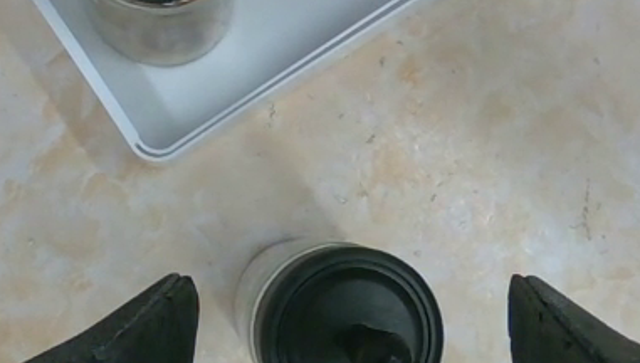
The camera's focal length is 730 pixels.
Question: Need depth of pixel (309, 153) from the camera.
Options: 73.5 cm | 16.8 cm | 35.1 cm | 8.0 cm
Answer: 35.1 cm

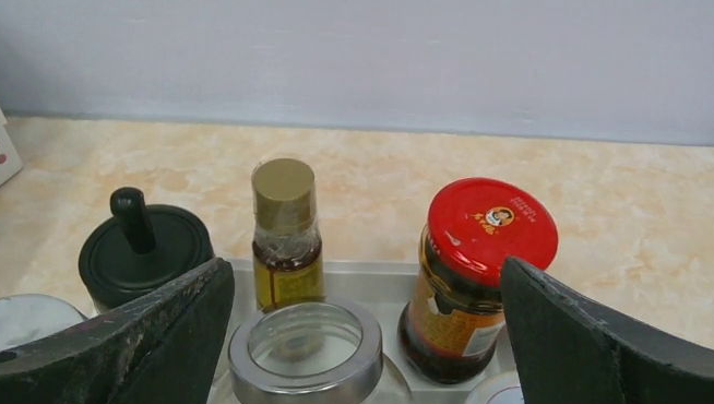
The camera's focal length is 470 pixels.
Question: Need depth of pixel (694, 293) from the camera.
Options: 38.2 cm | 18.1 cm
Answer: 38.2 cm

